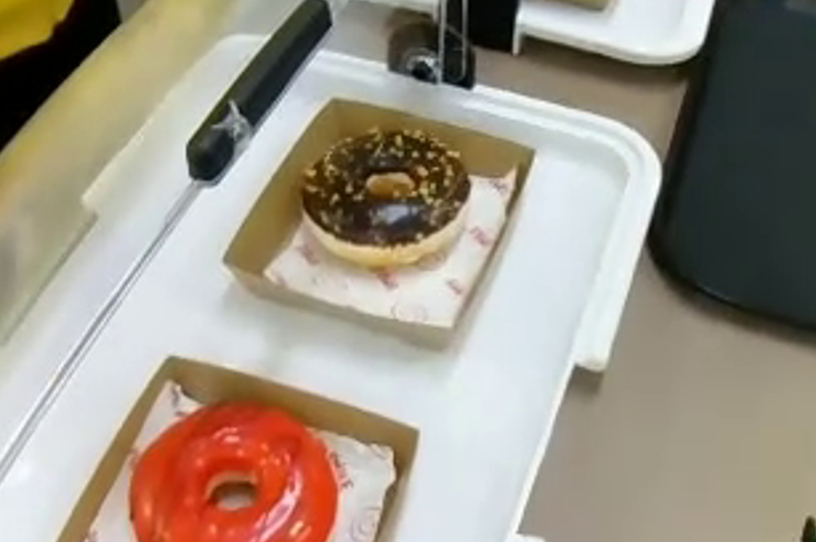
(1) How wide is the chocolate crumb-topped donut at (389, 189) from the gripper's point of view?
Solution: 8.9 cm.
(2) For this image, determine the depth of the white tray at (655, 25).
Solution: 68.3 cm.
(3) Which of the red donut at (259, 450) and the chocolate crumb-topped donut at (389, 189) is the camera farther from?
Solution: The chocolate crumb-topped donut.
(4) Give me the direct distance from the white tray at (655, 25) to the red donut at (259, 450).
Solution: 44.1 cm.
